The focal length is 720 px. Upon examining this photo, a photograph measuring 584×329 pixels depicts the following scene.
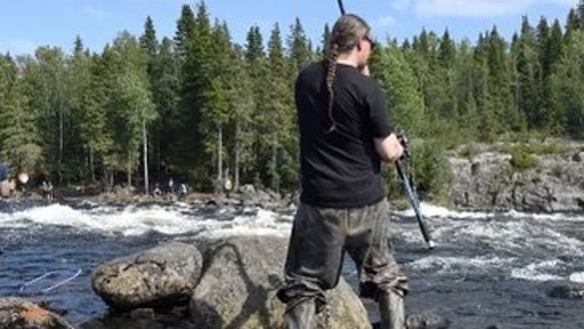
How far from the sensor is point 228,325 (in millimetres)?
8330

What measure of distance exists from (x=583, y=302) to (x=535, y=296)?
0.98 m

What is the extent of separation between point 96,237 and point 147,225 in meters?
5.47

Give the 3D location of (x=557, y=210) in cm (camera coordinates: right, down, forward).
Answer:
(2855, 499, 7440)

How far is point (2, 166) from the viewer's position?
11593 mm

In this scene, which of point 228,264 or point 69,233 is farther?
point 69,233

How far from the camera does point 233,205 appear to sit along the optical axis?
61.4 m

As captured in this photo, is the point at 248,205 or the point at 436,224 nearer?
the point at 436,224

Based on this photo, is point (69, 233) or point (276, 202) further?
point (276, 202)

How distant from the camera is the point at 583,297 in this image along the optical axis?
11.5 meters

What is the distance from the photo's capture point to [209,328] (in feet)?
27.8

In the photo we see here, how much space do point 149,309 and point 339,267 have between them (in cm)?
524

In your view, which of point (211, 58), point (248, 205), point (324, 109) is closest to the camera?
point (324, 109)

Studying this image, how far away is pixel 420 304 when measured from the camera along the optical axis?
37.5 feet

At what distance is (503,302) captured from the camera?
37.7ft

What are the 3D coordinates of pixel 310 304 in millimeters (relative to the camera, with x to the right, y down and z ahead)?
(177, 1219, 6386)

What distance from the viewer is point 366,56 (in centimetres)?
638

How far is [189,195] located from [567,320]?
72.9m

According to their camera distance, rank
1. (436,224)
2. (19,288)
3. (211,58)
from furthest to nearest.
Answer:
(211,58)
(436,224)
(19,288)

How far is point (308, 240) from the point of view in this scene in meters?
6.32

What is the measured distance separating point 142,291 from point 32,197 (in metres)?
78.5

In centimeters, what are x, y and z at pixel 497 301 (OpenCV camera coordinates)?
(340, 228, 1164)

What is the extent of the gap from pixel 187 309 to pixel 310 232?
5.22 m
